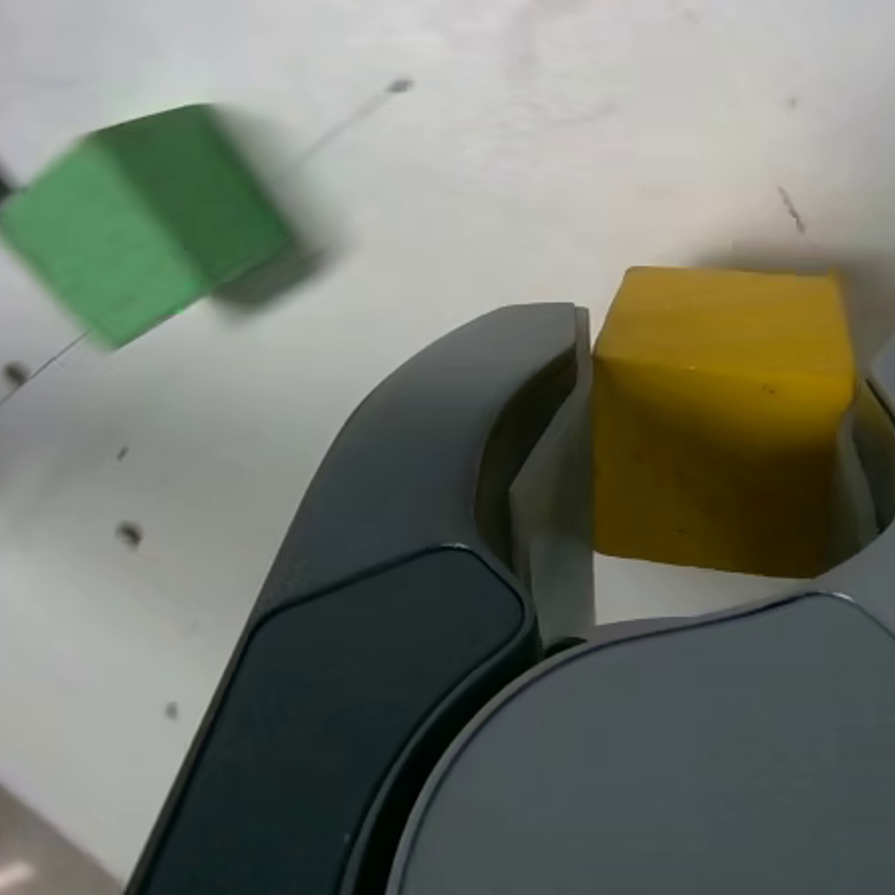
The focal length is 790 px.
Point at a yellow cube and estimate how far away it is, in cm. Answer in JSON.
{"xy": [722, 412], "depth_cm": 11.0}
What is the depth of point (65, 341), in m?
0.234
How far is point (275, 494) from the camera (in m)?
0.244
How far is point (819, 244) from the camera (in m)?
0.165
